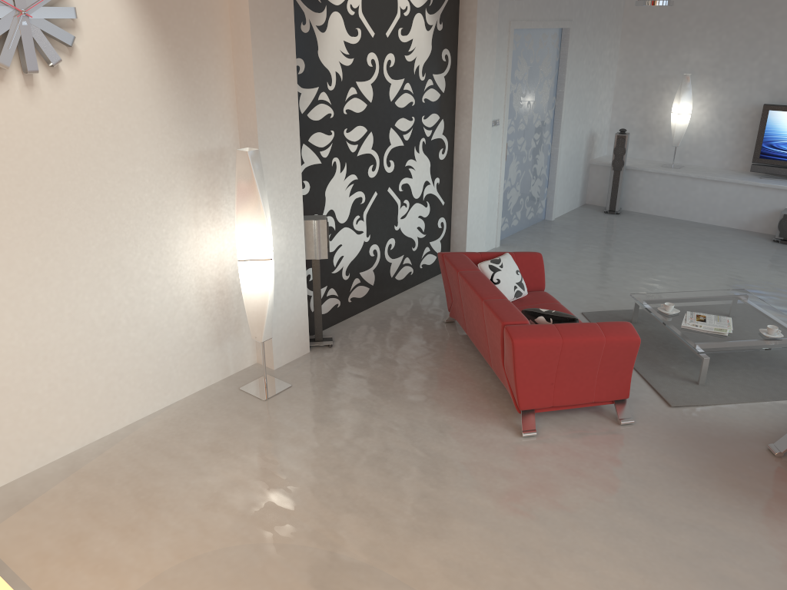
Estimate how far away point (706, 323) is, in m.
5.479
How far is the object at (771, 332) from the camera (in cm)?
531.7
